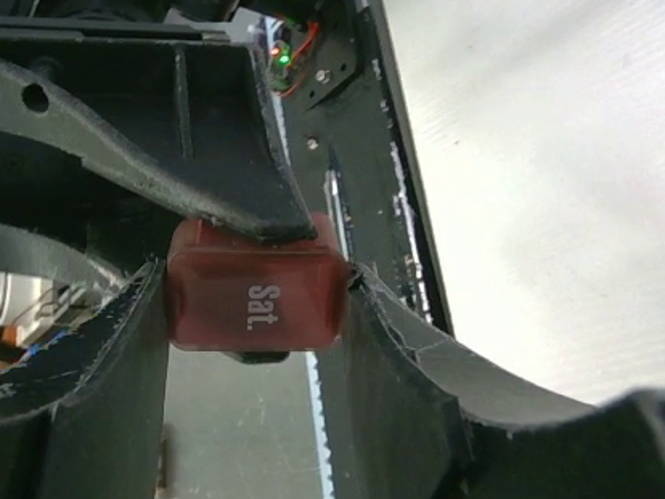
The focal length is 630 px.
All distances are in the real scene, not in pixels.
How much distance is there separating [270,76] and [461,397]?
0.492 metres

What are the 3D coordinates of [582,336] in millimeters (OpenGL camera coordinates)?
(119, -41, -318)

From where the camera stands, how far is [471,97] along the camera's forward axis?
0.382 metres

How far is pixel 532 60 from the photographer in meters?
0.350

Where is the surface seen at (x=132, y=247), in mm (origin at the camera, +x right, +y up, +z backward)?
(-57, 0, -174)

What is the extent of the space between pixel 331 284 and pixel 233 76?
7.7cm

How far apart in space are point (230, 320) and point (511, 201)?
252 millimetres

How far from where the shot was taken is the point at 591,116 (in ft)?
1.056

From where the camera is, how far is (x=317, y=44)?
19.36 inches

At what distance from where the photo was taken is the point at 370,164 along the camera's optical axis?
0.444 m

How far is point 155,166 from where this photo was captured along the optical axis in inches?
5.68

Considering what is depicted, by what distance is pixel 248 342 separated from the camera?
0.141 meters

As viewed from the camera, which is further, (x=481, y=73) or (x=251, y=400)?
(x=251, y=400)

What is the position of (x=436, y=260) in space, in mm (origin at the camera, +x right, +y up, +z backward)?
(63, -6, -397)

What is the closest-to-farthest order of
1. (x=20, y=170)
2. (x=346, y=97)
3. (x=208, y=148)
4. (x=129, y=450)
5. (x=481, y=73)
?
1. (x=129, y=450)
2. (x=208, y=148)
3. (x=20, y=170)
4. (x=481, y=73)
5. (x=346, y=97)

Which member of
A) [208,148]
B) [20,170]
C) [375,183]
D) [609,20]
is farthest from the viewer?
[375,183]

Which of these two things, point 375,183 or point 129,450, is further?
point 375,183

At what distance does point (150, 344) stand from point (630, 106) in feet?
0.896

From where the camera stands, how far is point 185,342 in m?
0.139

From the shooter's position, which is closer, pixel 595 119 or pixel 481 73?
pixel 595 119

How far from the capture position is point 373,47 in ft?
1.476

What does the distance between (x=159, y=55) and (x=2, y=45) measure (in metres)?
0.043

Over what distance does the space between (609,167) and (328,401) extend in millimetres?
245
